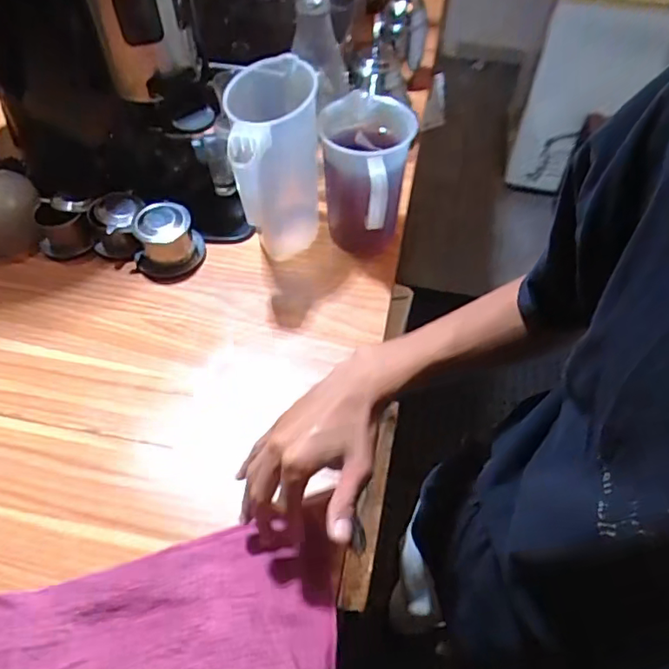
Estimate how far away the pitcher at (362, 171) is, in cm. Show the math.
Edge pixels: (377, 94), (341, 248)
True size ≈ 20.3 cm
Size in the image = sqrt((377 - 341)^2 + (248 - 94)^2) = 158 px
Focal length ≈ 550 px
Depth = focal length * true size / size in the image = 550 * 20.3 / 158 = 70.7 cm
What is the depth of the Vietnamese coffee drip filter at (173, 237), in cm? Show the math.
Edge pixels: (167, 201), (167, 282)
True size ≈ 10.6 cm
Size in the image = 282 - 201 = 81 px
Depth = focal length * true size / size in the image = 550 * 10.6 / 81 = 72.0 cm
